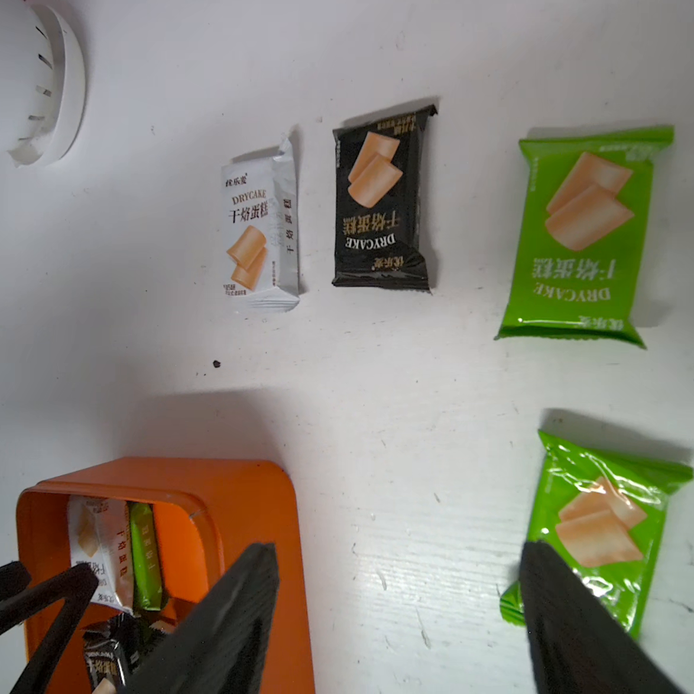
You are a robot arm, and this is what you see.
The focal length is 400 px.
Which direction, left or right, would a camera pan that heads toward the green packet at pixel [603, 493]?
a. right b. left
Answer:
a.
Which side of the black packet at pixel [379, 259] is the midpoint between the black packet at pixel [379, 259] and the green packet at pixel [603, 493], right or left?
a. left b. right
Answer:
b.
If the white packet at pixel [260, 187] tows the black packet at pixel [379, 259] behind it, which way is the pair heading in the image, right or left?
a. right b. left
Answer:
b.
